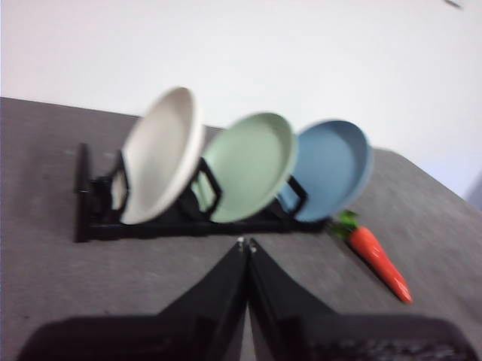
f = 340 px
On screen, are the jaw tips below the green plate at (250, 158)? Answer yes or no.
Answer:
Yes.
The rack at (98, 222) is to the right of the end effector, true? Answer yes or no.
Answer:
no
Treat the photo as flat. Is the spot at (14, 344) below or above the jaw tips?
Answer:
In the photo, the spot at (14, 344) is below the jaw tips.
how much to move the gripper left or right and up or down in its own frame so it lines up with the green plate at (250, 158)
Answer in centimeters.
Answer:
The gripper should go 0.6 cm right and 8.9 cm down.
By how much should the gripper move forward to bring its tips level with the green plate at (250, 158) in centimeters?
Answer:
Estimated 42.3 cm.
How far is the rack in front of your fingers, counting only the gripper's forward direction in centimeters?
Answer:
Approx. 27.5 cm.
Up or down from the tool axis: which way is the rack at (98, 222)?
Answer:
For pointing at the rack at (98, 222), the required vertical shift in the end effector's frame is down.
